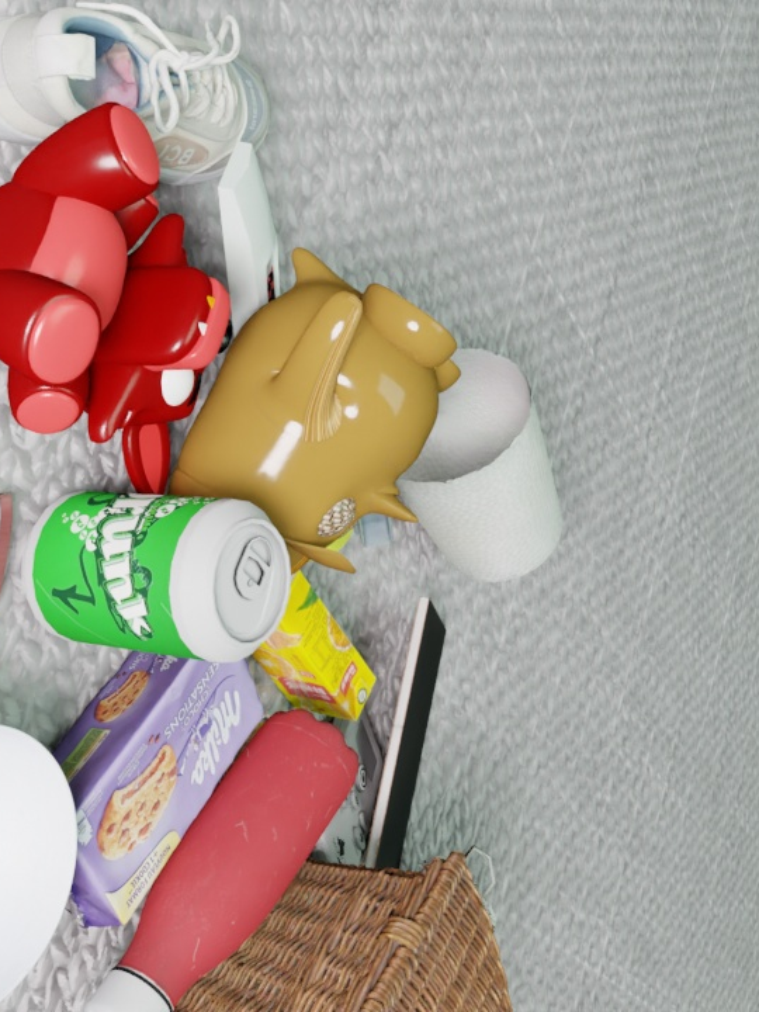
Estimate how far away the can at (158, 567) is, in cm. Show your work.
Endpoints: (22, 565), (292, 580)
Real size ≈ 15.0 cm
Apparent size = √((292 - 22)² + (580 - 565)²) = 270 px
Focal length ≈ 1290 px
Depth = focal length · real size / apparent size = 1290 · 15.0 / 270 = 71.7 cm
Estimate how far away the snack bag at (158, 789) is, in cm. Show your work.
Endpoints: (242, 661), (78, 911)
Real size ≈ 18.2 cm
Apparent size = √((242 - 78)² + (911 - 661)²) = 299 px
Depth = focal length · real size / apparent size = 1290 · 18.2 / 299 = 78.5 cm
